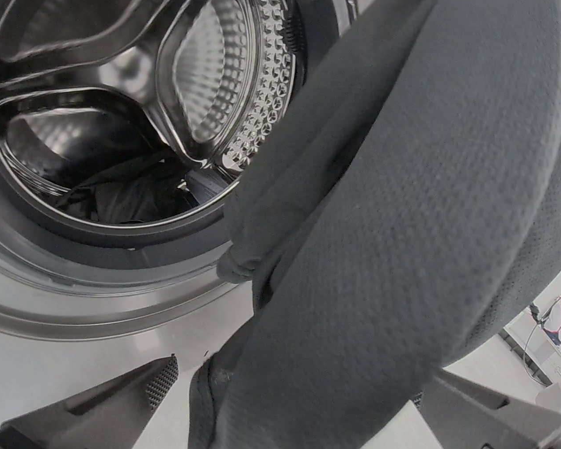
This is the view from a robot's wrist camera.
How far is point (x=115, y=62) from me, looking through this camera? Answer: ~26.0 centimetres
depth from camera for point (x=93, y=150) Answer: ~32.9 centimetres
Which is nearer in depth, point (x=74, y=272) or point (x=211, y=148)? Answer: Point (x=74, y=272)
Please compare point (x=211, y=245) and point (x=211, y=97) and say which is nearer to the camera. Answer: Point (x=211, y=245)
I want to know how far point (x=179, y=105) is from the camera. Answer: ~38.1 centimetres
